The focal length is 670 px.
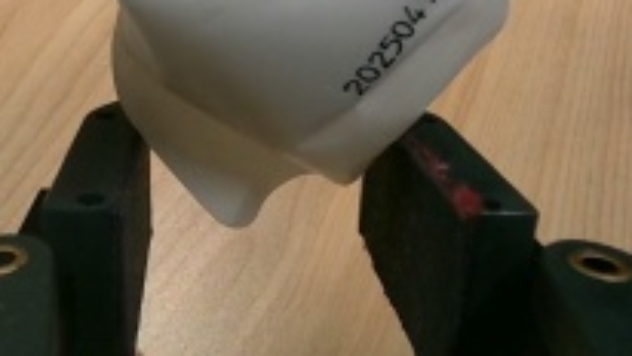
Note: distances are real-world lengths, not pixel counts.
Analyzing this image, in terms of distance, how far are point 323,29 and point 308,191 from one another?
0.457 feet

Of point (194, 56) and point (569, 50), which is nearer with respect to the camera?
point (194, 56)

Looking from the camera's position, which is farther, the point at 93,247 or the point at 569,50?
the point at 569,50

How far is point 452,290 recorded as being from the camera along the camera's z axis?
77mm

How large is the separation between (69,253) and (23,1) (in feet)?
0.738

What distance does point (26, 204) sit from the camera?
18.2 cm

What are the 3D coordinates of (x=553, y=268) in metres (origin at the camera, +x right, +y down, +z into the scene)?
(0.022, 0.008, 0.070)

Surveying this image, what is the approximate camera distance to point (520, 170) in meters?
0.214

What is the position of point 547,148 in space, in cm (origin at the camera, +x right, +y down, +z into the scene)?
(7.0, -1.0, 22.2)

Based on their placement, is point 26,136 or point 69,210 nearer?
point 69,210

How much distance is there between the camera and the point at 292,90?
0.209ft

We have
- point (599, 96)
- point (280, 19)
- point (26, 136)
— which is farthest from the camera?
point (599, 96)

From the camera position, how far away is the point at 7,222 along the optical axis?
176mm

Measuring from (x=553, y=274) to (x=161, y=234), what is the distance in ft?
0.422

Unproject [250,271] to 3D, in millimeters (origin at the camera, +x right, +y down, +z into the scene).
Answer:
(-18, 24, 176)

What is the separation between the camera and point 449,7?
6.3 cm

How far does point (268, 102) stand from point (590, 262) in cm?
3.5

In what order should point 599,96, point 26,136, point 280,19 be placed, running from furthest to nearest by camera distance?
point 599,96
point 26,136
point 280,19

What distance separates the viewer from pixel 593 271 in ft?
0.229

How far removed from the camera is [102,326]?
0.070m

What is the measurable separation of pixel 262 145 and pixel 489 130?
0.165m

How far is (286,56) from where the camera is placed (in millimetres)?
60
